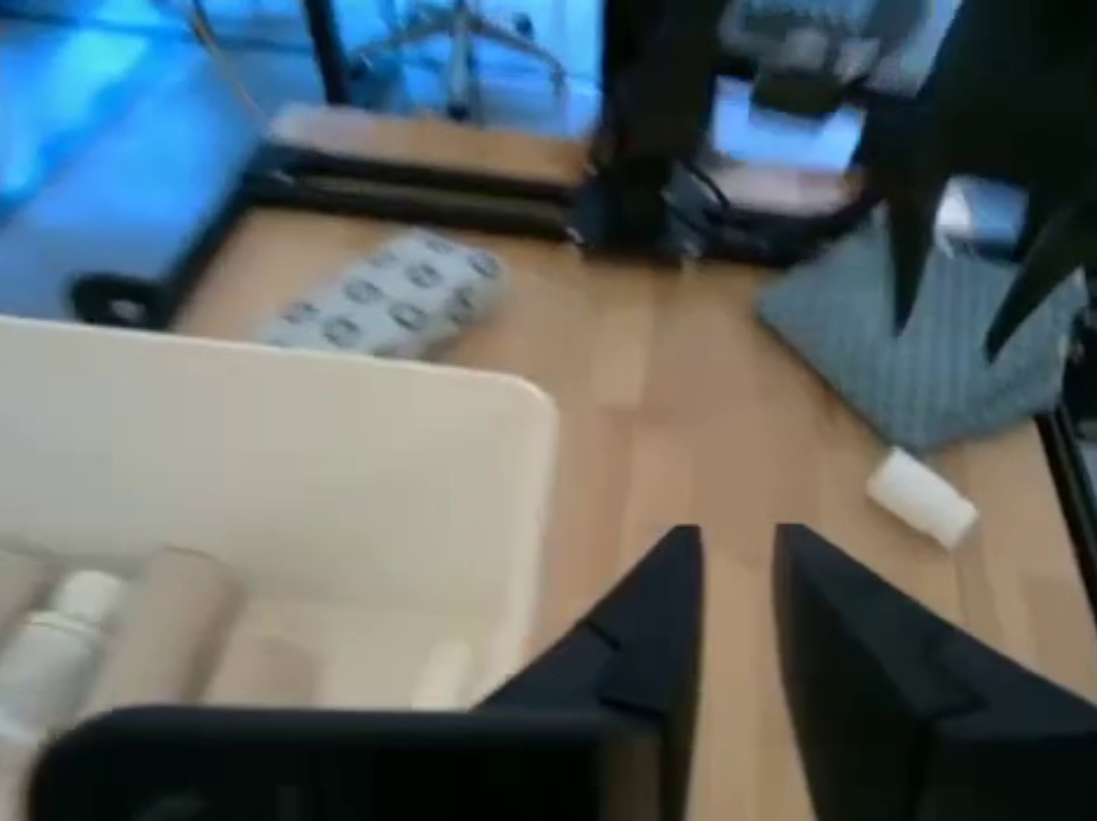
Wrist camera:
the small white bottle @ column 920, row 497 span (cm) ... 7.5
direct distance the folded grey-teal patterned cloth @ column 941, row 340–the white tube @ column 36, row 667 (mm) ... 637
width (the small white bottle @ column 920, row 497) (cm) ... 4.2
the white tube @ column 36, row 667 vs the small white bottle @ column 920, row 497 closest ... white tube
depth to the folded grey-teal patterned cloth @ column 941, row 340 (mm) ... 619
